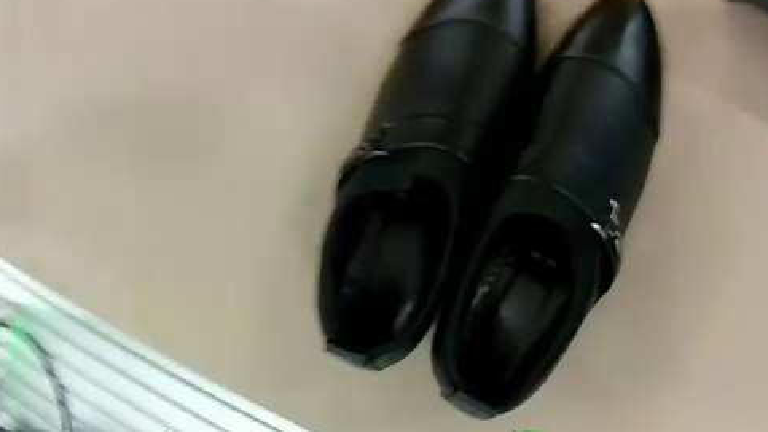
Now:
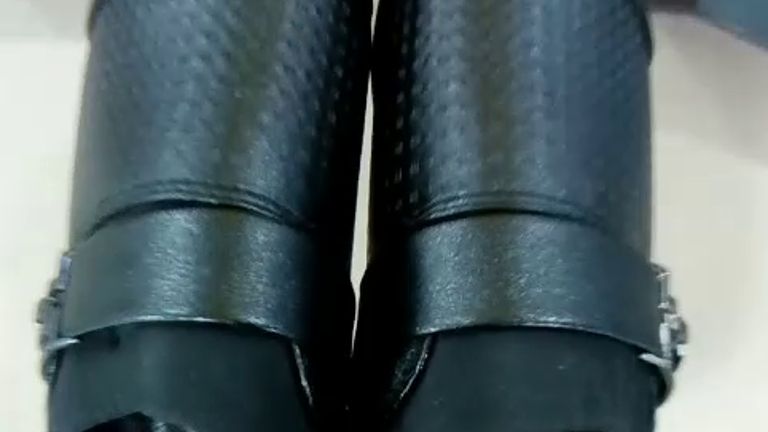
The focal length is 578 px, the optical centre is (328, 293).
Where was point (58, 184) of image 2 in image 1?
[209, 51]
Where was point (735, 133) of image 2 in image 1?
out of view
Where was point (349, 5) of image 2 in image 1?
moved
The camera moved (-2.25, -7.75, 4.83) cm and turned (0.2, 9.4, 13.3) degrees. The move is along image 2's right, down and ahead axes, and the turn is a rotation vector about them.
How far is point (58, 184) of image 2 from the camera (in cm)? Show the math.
In image 1: (209, 51)
Lens distortion: too large to triangulate
Depth ≈ 32.2 cm
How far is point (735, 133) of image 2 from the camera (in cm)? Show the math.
In image 1: out of view, so can't triangulate
Depth ≈ 27.9 cm
